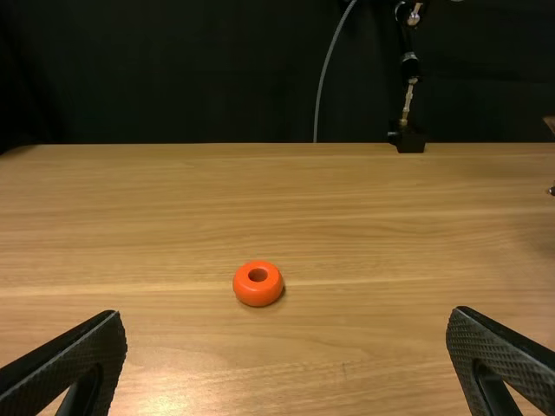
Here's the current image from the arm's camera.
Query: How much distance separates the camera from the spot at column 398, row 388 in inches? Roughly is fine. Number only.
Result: 9
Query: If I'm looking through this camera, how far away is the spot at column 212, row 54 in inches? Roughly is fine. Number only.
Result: 24
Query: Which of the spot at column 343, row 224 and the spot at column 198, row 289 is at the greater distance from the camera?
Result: spot at column 343, row 224
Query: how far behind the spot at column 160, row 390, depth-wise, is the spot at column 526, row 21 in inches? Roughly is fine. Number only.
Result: 16
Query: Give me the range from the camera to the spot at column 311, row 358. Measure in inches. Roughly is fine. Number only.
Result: 10
